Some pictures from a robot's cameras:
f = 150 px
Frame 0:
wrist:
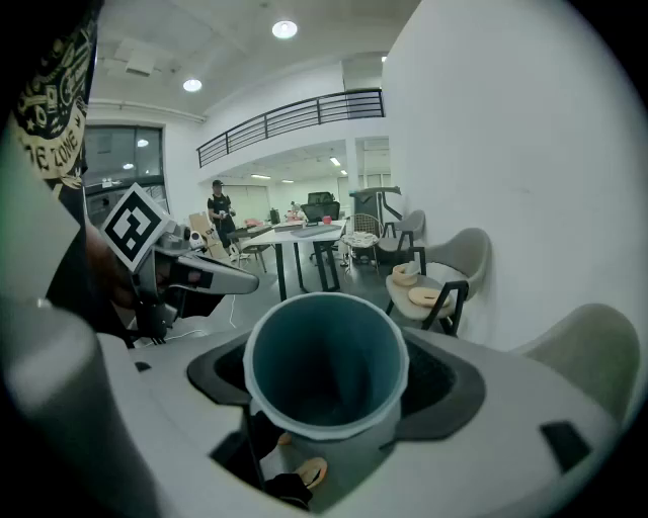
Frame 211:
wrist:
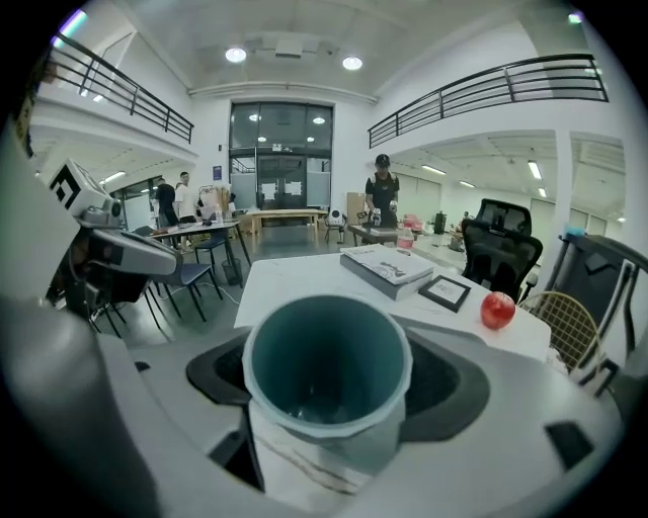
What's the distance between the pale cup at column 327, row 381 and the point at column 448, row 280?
~0.48 meters.
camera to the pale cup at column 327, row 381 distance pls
~0.11 meters.
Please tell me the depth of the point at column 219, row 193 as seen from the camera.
~3.83 meters.
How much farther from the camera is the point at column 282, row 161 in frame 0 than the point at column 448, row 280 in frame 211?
4.02 meters.
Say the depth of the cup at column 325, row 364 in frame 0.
~0.11 meters.
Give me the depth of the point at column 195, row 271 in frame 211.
~1.08 meters.
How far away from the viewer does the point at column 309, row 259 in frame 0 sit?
~2.59 meters.
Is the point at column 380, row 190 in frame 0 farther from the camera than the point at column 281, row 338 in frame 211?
Yes.
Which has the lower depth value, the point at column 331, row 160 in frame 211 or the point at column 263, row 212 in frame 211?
The point at column 263, row 212 in frame 211.
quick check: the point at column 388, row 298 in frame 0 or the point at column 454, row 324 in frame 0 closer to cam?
The point at column 454, row 324 in frame 0.
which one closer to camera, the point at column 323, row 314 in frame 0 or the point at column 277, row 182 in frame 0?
The point at column 323, row 314 in frame 0.
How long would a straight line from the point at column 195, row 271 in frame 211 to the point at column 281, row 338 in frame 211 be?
~1.52 meters.
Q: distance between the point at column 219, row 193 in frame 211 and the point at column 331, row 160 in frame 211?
~3.83 meters.
